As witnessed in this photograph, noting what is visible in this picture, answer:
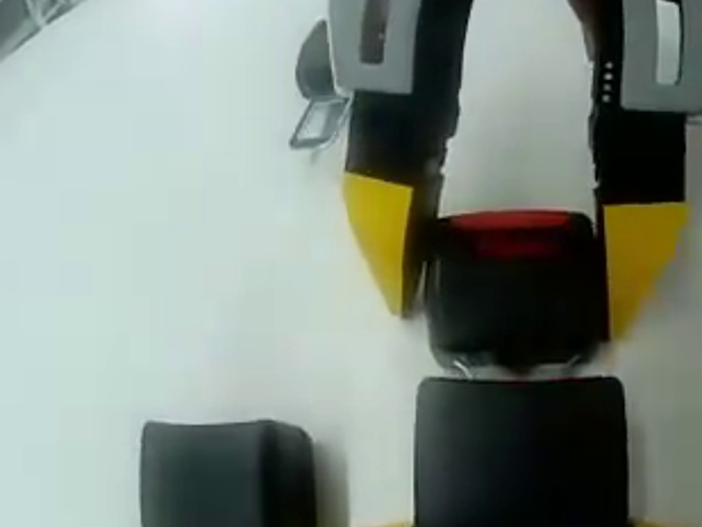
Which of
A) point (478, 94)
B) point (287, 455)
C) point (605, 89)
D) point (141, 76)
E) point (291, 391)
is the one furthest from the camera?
point (141, 76)

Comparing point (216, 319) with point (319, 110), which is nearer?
point (216, 319)

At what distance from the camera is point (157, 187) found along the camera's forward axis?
0.232 metres

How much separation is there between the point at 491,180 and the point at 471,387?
0.096 meters

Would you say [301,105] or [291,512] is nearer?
[291,512]

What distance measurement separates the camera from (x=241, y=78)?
261mm

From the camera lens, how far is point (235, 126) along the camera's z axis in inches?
9.34

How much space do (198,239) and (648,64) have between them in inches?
7.03

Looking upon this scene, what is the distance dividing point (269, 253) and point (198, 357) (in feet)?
0.157

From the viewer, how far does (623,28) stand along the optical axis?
0.088 meters

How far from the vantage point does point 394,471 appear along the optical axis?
0.436ft

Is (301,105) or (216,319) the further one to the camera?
(301,105)

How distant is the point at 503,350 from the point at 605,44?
0.086 meters

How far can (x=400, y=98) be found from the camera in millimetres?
123

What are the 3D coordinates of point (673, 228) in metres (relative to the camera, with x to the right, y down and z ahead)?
(0.080, -0.010, 0.102)

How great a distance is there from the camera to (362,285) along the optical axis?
168mm

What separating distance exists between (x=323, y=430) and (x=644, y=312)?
0.110 m

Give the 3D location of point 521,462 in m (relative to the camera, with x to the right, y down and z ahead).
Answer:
(0.034, 0.043, 0.092)

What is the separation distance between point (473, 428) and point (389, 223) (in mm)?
63

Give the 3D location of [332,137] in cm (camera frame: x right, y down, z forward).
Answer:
(-1.0, -5.4, 20.7)

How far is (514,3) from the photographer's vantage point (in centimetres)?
23.8

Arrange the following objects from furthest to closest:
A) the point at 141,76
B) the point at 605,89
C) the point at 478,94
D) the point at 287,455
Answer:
1. the point at 141,76
2. the point at 478,94
3. the point at 287,455
4. the point at 605,89

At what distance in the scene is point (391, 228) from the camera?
0.138m
